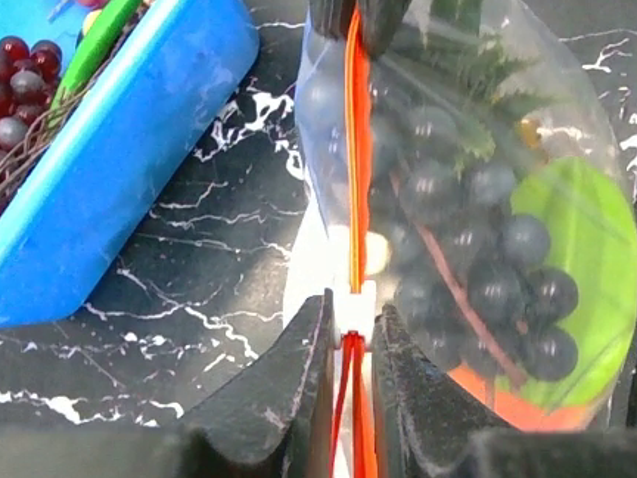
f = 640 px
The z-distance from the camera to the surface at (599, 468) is 32 millimetres.
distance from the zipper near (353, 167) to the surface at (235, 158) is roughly 293 millimetres
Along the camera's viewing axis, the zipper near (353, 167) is 154 millimetres out.
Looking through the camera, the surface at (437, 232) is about 178 millimetres away.
